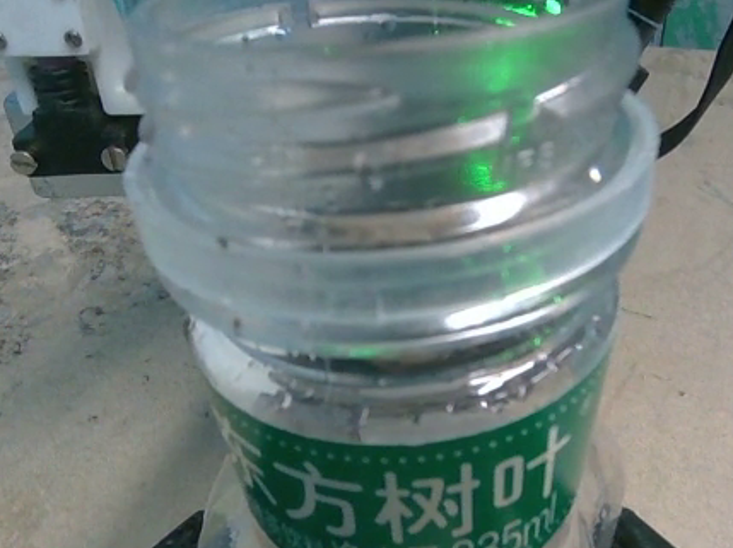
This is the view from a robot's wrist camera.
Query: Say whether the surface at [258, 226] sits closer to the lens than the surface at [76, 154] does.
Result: Yes
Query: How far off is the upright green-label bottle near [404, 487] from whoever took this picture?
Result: ~0.065 metres
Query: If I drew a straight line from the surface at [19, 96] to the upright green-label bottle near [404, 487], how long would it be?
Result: ~0.119 metres
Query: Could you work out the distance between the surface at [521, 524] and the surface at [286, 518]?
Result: ~0.026 metres
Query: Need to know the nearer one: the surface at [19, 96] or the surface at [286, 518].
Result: The surface at [286, 518]
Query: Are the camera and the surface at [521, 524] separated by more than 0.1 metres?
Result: No
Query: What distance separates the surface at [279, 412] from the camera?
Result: ~0.066 metres
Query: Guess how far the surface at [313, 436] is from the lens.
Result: ~0.064 metres
